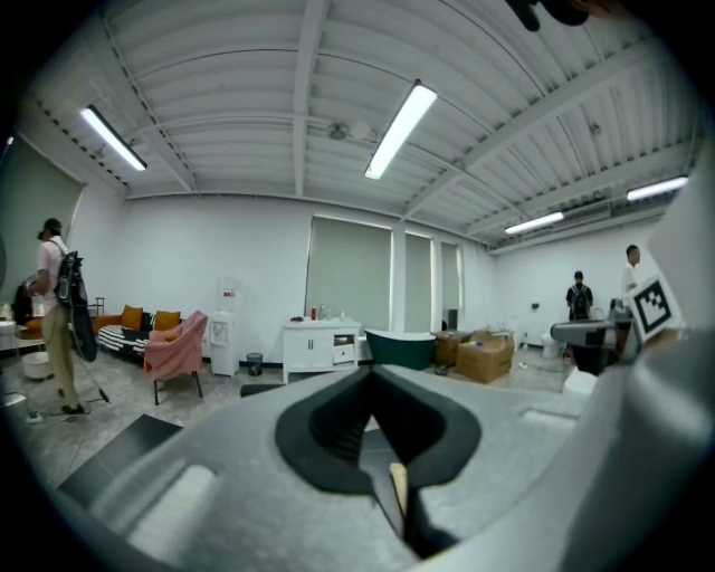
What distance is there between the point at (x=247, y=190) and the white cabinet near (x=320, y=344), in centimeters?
250.3cm
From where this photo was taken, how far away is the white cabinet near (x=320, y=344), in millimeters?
1979mm
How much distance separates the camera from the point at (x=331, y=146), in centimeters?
163.4cm
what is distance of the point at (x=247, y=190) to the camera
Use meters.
2.060m
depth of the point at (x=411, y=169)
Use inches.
77.8in
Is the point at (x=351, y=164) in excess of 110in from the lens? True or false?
False
